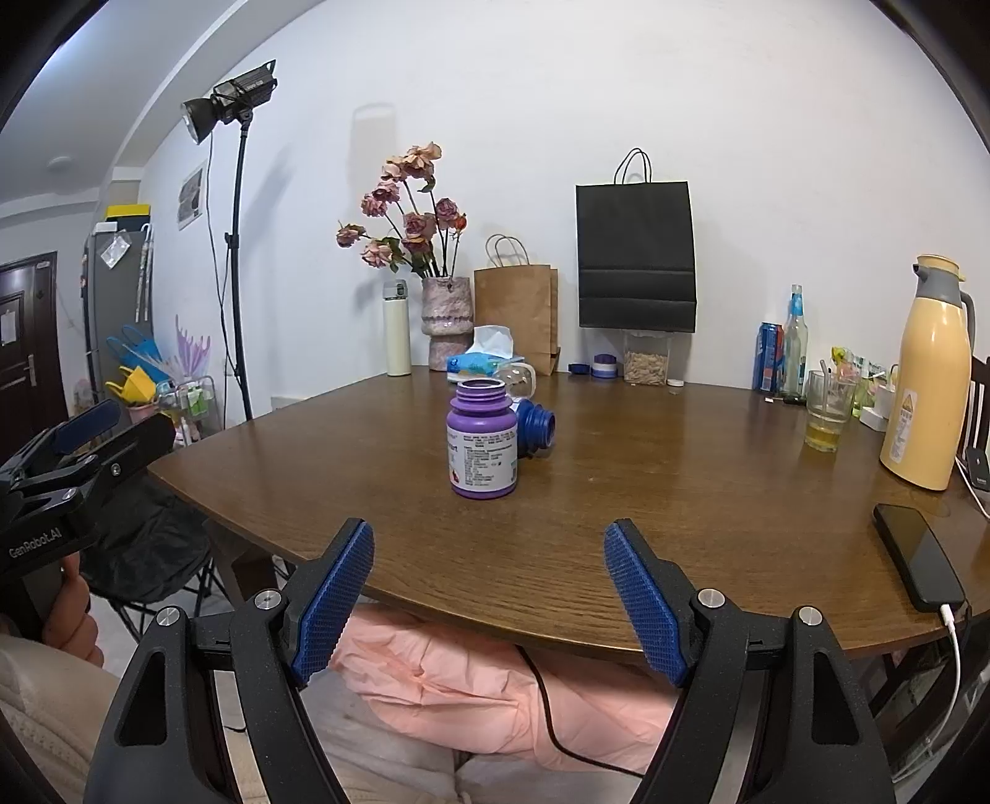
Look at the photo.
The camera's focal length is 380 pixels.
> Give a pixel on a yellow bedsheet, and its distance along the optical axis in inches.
not in this picture
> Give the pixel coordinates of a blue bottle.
534,428
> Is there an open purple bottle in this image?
yes
